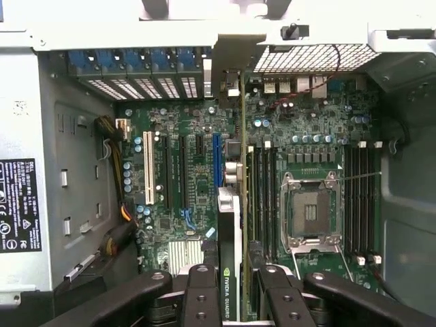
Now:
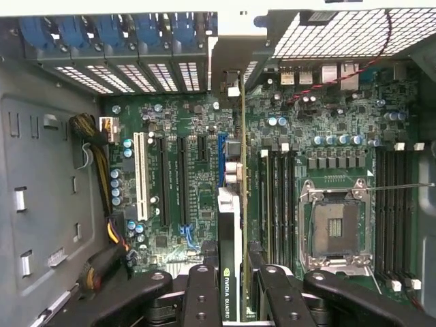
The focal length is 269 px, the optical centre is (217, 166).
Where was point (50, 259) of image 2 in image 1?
[80, 227]
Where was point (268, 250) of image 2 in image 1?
[254, 231]
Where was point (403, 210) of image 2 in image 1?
[368, 198]
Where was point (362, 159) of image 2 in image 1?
[332, 154]
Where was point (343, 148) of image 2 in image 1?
[316, 146]
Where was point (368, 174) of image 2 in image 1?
[338, 167]
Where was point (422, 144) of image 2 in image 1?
[381, 143]
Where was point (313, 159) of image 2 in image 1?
[292, 155]
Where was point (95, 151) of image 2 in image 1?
[112, 146]
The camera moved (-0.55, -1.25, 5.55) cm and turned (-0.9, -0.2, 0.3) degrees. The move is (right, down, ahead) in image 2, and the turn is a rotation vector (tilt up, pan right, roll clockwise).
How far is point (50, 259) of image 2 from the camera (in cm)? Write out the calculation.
Same point in image 1: (80, 227)
Lens distortion: small
Corrected for the turn = (80, 227) rotated by (0.9, 0.2, -0.3) degrees = (82, 223)
Disparity in y = 223 - 259 = -36 px
Pixels from centre = 223 - 166 = 57 px
Depth = (focal length · move down - pixels from centre · move ahead) / disparity = (269 · (-1.25) - 57 · 5.55) / (-36) = (-336.25 - 316.35) / (-36) = -652.6 / (-36) = 18.1 cm
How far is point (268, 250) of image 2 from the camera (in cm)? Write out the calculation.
Same point in image 1: (254, 231)
Lens distortion: small
Corrected for the turn = (254, 231) rotated by (0.9, 0.2, -0.3) degrees = (255, 226)
Disparity in y = 226 - 250 = -24 px
Pixels from centre = 226 - 166 = 60 px
Depth = (focal length · move down - pixels from centre · move ahead) / disparity = (269 · (-1.25) - 60 · 5.55) / (-24) = (-336.25 - 333) / (-24) = -669.25 / (-24) = 27.9 cm
